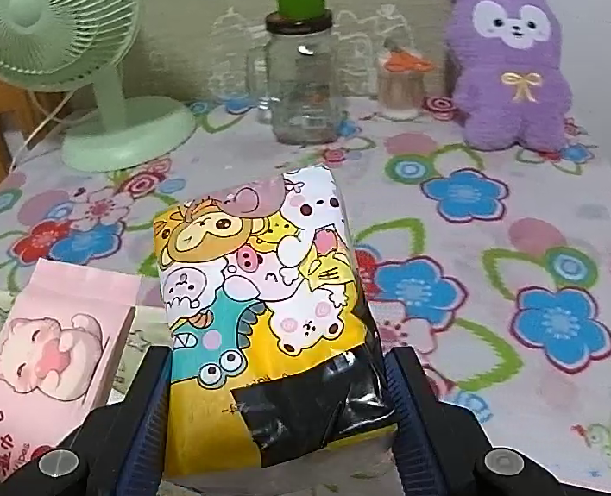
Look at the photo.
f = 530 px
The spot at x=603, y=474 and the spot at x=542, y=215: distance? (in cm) About 25.6cm
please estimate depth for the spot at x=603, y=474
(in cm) About 25.6cm
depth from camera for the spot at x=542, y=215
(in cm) About 45.1cm
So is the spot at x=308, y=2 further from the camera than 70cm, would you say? No
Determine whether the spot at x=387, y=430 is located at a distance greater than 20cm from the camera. No
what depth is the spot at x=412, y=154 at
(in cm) About 54.7cm
